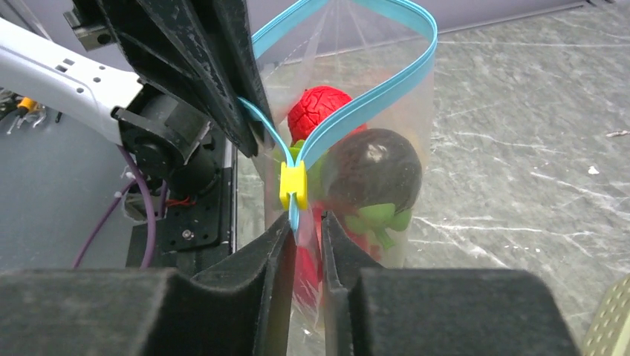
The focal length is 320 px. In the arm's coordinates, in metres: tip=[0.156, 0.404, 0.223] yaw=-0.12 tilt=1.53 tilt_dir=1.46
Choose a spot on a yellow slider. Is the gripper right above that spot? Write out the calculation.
Yellow slider: pixel (293, 185)
Spot straight below the gripper: (308, 216)
Gap right in the image ~ -0.003 m
Gap up in the image ~ 0.003 m
Image right, in the arm's axes = (cos(yaw), sin(yaw)) = (cos(-0.12), sin(-0.12)) = (0.993, -0.120)
Image up, in the arm's axes = (-sin(yaw), cos(yaw)) = (0.120, 0.993)
Move = gap right * image right + gap up * image up = -0.003 * (0.993, -0.120) + 0.003 * (0.120, 0.993) = (-0.003, 0.003) m
Target = tip + move = (0.156, 0.404) + (-0.003, 0.003) = (0.153, 0.407) m
Distance to move = sqrt((-0.003)**2 + 0.003**2) = 0.004 m
Lined up (within 0.02 m)? 0.004 < 0.02, so yes
